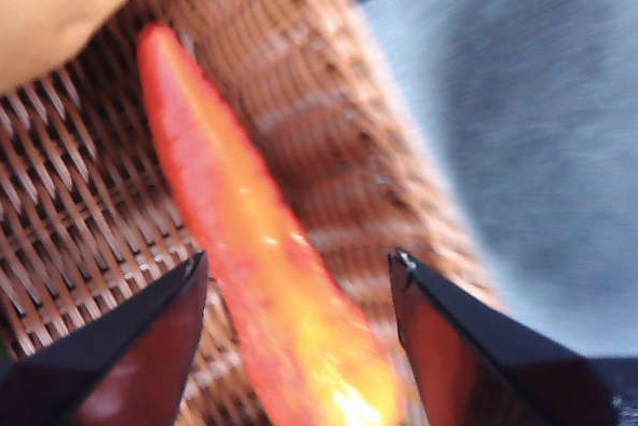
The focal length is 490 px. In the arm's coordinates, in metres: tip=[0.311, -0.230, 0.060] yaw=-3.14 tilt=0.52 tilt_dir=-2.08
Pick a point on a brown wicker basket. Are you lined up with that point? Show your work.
Brown wicker basket: pixel (66, 223)
Going straight down, the gripper lands at: (286, 261)
Offset right in the picture ≈ -0.066 m
Offset up in the picture ≈ 0.012 m
Picture right, in the arm's axes = (cos(yaw), sin(yaw)) = (cos(-3.14), sin(-3.14)) = (-1.000, -0.002)
Picture up, in the arm's axes = (-sin(yaw), cos(yaw)) = (0.002, -1.000)
Move = offset right × picture right + offset up × picture up = -0.066 × (-1.000, -0.002) + 0.012 × (0.002, -1.000) = (0.066, -0.012) m
Target = tip + move = (0.311, -0.230) + (0.066, -0.012) = (0.377, -0.242) m
Distance to move = √(0.066² + (-0.012)²) = 0.067 m
Lined up (within 0.02 m)? 0.067 ≥ 0.02, so no
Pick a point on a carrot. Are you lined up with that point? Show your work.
Carrot: pixel (317, 367)
Going straight down, the gripper lands at: (286, 261)
Offset right in the picture ≈ 0.008 m
Offset up in the picture ≈ -0.029 m
Picture right, in the arm's axes = (cos(yaw), sin(yaw)) = (cos(-3.14), sin(-3.14)) = (-1.000, -0.002)
Picture up, in the arm's axes = (-sin(yaw), cos(yaw)) = (0.002, -1.000)
Move = offset right × picture right + offset up × picture up = 0.008 × (-1.000, -0.002) + (-0.029) × (0.002, -1.000) = (-0.008, 0.029) m
Target = tip + move = (0.311, -0.230) + (-0.008, 0.029) = (0.303, -0.201) m
Distance to move = √((-0.008)² + 0.029²) = 0.030 m
Lined up (within 0.02 m)? 0.030 ≥ 0.02, so no
